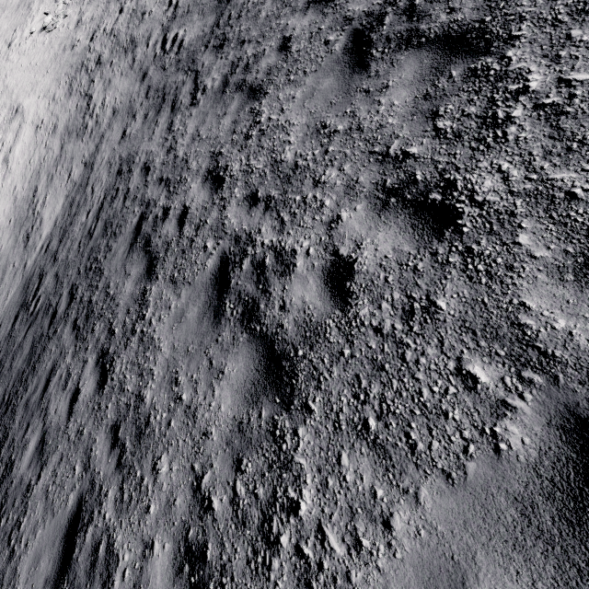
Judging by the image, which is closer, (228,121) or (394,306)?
(394,306)

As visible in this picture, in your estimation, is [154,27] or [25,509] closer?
[25,509]

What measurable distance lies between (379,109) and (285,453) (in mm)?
4025

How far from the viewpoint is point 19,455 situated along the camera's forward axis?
6.24m

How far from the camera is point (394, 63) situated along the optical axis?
3838 mm

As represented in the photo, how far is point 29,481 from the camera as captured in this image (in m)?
5.48

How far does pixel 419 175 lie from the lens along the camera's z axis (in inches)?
116

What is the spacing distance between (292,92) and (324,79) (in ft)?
2.28

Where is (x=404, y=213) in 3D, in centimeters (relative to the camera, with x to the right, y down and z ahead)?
(107, -80, 288)

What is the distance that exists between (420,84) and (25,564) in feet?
28.5

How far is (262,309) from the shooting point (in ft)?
11.6

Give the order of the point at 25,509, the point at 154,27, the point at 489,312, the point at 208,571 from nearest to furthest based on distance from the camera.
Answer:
the point at 489,312, the point at 208,571, the point at 25,509, the point at 154,27

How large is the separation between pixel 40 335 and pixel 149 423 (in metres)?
7.13

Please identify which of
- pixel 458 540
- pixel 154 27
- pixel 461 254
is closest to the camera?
pixel 458 540

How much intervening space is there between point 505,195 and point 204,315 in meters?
3.66

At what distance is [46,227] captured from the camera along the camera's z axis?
1334cm

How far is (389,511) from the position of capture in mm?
2033

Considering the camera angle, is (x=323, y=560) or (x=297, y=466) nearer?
(x=323, y=560)

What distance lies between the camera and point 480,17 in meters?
3.26

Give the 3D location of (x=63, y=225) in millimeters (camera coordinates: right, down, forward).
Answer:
(-9419, -2828, 11984)

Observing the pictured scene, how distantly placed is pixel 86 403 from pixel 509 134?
7.07m

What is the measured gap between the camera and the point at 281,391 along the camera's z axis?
2.94 m

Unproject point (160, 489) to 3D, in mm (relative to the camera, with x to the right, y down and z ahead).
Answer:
(-1554, 2259, 3418)
